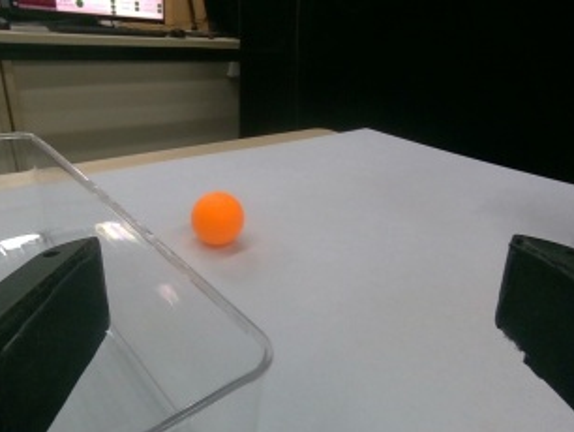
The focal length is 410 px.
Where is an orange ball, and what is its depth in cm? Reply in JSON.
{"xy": [218, 211], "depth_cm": 29.1}
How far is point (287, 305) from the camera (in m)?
0.25
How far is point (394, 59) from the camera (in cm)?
103.4
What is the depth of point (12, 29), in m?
1.32
